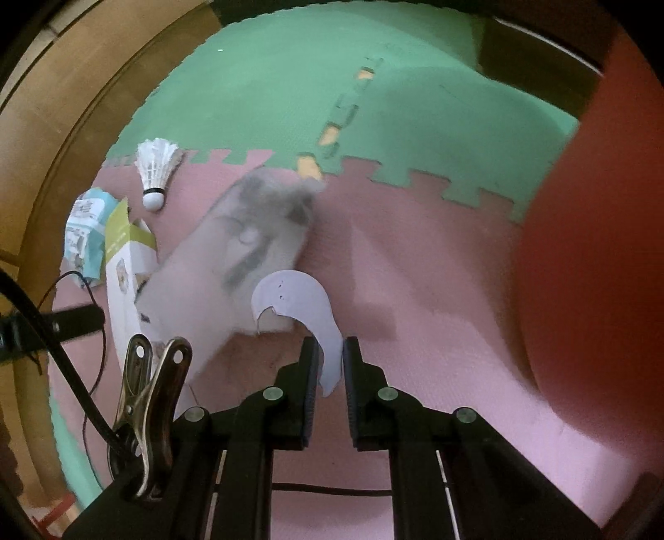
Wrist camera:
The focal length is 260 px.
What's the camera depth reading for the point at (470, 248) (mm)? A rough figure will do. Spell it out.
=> One hundred sixty-four millimetres.
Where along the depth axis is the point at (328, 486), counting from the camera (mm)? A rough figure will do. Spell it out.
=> One hundred forty-six millimetres.
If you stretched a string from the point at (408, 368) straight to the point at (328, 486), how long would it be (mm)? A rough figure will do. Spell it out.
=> One hundred eleven millimetres.
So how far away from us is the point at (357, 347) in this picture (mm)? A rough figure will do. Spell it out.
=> One hundred eleven millimetres.
